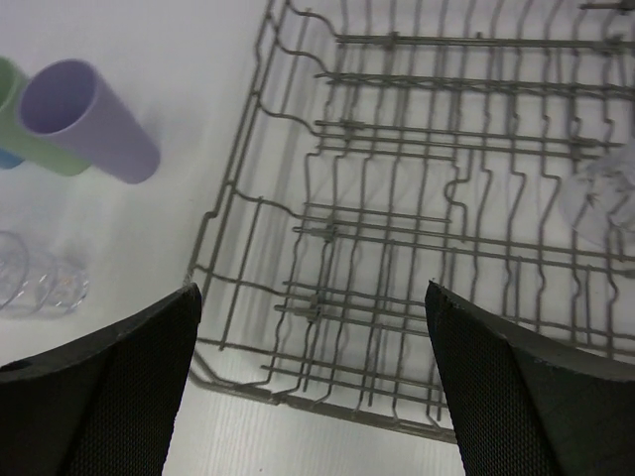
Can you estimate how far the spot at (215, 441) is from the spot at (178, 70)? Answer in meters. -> 0.451 meters
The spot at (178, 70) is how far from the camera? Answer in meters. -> 0.514 meters
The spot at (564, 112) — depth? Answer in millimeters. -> 401 millimeters
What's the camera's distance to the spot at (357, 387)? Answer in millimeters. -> 345 millimeters
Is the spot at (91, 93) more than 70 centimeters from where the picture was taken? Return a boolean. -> false
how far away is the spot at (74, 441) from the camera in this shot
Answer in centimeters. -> 7.3 centimeters
